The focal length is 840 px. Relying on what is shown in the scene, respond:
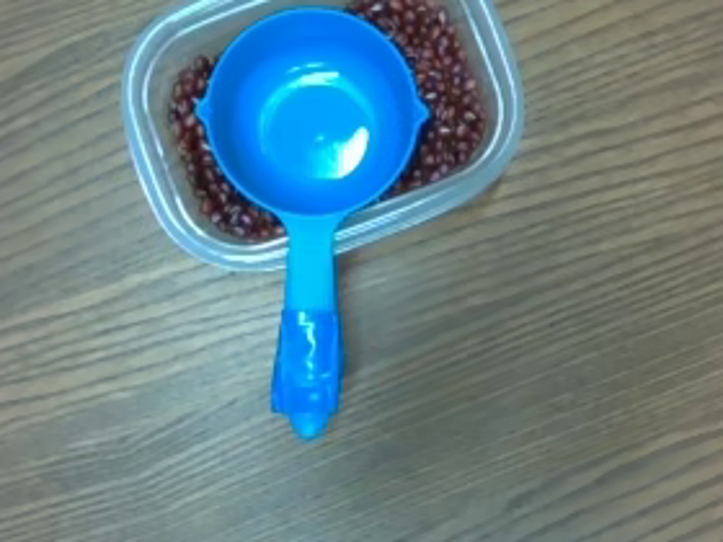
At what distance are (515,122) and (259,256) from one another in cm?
11.9

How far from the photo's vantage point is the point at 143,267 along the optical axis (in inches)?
16.20

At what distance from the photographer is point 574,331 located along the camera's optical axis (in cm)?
41.4

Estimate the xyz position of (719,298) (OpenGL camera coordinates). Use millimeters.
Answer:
(179, -13, -415)

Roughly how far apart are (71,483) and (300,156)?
0.195 metres

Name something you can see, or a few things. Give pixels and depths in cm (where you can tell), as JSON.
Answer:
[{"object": "clear tub", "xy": [158, 156]}, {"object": "blue scoop", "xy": [311, 132], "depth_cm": 37.6}]

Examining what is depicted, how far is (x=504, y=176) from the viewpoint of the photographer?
413 millimetres

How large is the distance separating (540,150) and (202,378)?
7.89 inches

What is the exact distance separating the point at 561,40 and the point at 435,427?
203 millimetres

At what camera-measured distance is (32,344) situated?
1.348 ft

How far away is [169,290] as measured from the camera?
1.350 ft

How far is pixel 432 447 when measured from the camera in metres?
0.414

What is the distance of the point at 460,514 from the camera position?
1.360 ft

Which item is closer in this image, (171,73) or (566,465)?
(171,73)

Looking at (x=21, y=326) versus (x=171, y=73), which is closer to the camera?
(x=171, y=73)

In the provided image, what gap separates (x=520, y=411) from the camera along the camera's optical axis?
41.4cm

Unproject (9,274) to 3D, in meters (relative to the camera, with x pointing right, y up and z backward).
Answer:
(-0.171, -0.002, -0.410)
